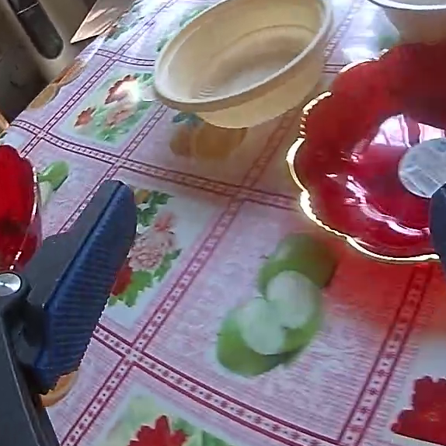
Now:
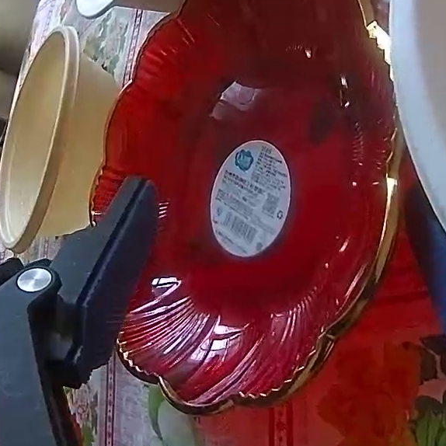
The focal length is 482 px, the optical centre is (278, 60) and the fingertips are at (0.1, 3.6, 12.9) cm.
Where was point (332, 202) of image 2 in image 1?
out of view
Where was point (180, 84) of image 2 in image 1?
[407, 80]
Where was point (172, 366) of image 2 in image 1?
[358, 232]
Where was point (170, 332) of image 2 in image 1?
[357, 215]
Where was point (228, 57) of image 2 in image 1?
out of view
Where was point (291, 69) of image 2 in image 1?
out of view
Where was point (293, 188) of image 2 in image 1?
out of view
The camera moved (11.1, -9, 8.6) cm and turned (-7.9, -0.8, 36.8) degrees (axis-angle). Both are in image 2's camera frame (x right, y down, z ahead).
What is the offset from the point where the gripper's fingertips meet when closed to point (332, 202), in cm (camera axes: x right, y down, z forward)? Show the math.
Match in image 1: out of view, so can't triangulate
Estimated depth ~ 14.3 cm
Right of the camera ~ 1.7 cm
Down from the camera ~ 4.4 cm
From the fingertips = (right, down, depth) - fingertips = (1.7, 4.4, 14.3) - (0.1, 3.6, 12.9) = (1.6, 0.8, 1.4) cm
Between the fingers? maybe
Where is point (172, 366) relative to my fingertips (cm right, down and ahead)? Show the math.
Match in image 1: (358, 232)
Lens distortion: too large to triangulate
Estimated depth ~ 13.1 cm
Right of the camera ~ -3.4 cm
Down from the camera ~ 10.0 cm
From the fingertips = (right, down, depth) - fingertips = (-3.4, 10.0, 13.1) - (0.1, 3.6, 12.9) = (-3.5, 6.4, 0.2) cm
Between the fingers? no
